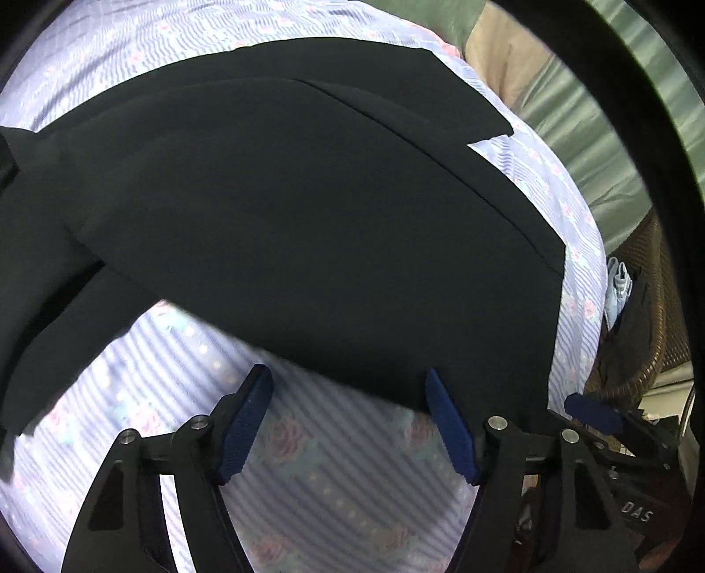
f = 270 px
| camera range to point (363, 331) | 0.145m |
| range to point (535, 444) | 0.066m |
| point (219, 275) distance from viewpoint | 0.127m |
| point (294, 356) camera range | 0.134m |
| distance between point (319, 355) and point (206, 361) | 0.058m |
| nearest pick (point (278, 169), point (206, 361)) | point (206, 361) |
